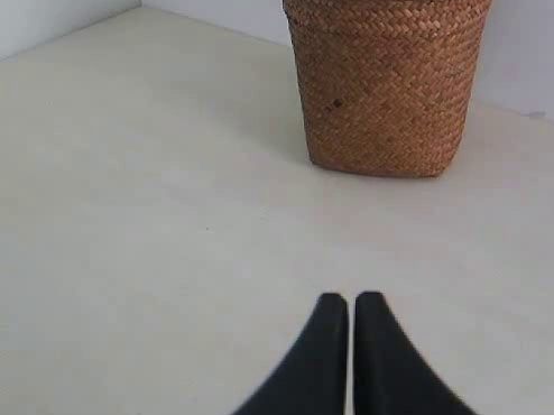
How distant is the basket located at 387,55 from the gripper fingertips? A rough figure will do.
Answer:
Approximately 44cm
